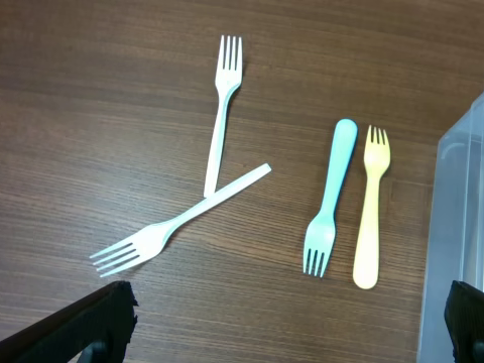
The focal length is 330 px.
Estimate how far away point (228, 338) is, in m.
0.264
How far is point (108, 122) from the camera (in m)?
0.318
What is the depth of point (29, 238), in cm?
27.7
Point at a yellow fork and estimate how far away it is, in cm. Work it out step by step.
Pixel: (377, 145)
Endpoints: (364, 288), (379, 129)
Size in the image = sqrt((379 - 364)^2 + (288 - 129)^2) = 160 px
Real size: about 15.8 cm
Depth = focal length * real size / size in the image = 330 * 15.8 / 160 = 32.6 cm
